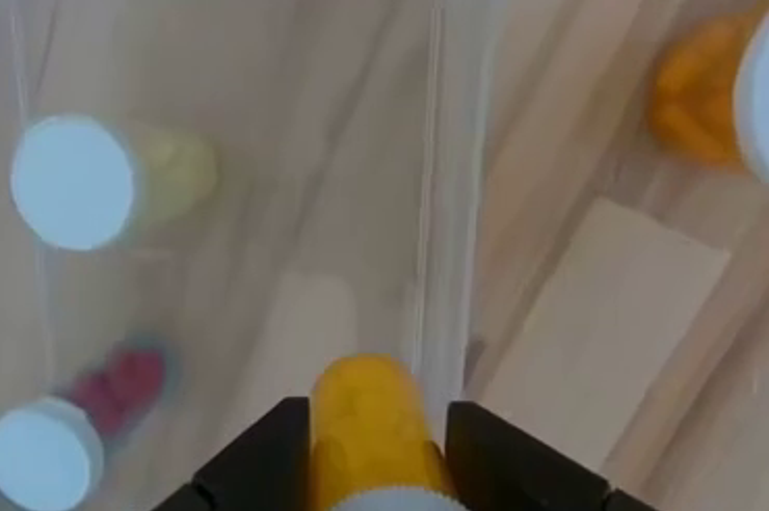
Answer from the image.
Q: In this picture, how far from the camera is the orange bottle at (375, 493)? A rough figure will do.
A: 7 cm.
